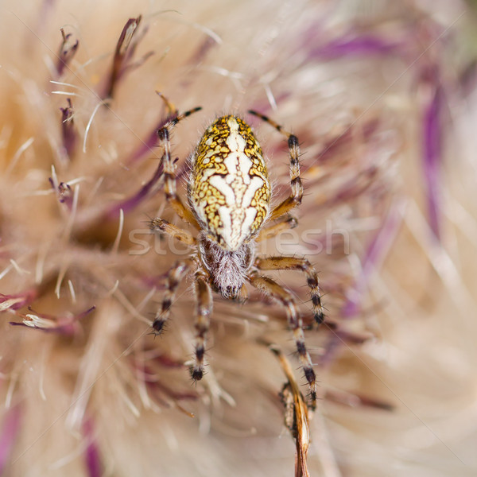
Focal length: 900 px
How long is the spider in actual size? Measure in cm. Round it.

2 cm.

